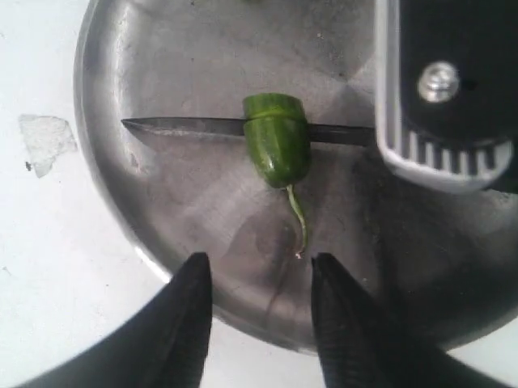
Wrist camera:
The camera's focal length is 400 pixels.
**Question:** What is the depth gap between the gripper fingertips and the steel plate at (105, 161), along the approach direction only, in m? Answer in a sentence.
**Answer:** Along the tool axis, the steel plate at (105, 161) sits beyond the tool tip by 0.070 metres.

**Question:** From the wrist camera view, is the steel plate at (105, 161) on the gripper's left side? (Y/N)
**Answer:** Y.

**Question:** Compute the distance along the gripper's forward axis from the finger tips to the knife at (178, 127). I need it in m. Answer in a sentence.
**Answer:** The axial distance from the jaws to the knife at (178, 127) is 0.086 metres.

**Question:** Work out how far the green chili pepper at (278, 146) is from the camera's viewpoint. I need it in m. Answer in a sentence.
**Answer:** The depth at the green chili pepper at (278, 146) is 0.155 metres.

**Question:** Left or right: which way must the jaws travel to line up with the knife at (178, 127)? Answer in a sentence.
**Answer:** The lateral correction needed for the knife at (178, 127) is to the left.

